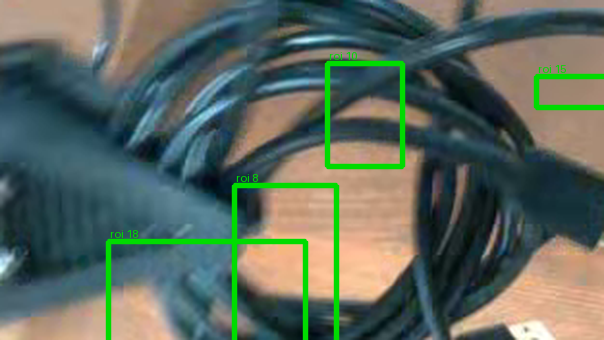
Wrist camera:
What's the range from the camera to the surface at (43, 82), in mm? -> 182 mm
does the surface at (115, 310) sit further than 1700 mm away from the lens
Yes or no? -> no
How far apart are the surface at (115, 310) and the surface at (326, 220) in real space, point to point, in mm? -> 337 mm
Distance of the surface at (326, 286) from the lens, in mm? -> 440 mm
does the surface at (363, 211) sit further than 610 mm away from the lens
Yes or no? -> no
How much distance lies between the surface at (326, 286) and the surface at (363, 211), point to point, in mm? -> 59 mm
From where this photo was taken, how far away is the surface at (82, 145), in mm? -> 162 mm
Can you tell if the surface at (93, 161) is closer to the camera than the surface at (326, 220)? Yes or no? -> yes
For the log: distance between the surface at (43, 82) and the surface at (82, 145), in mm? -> 32 mm
